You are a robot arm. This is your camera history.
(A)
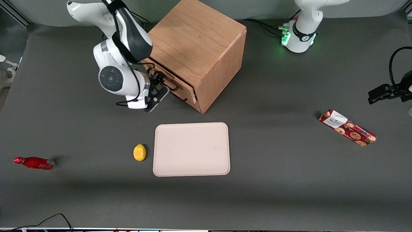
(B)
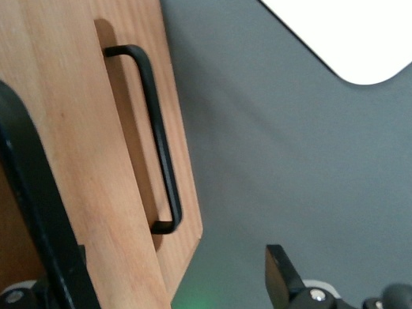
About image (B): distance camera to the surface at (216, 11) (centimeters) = 32
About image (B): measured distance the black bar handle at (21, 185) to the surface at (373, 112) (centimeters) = 32
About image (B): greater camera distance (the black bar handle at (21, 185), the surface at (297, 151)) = surface at (297, 151)
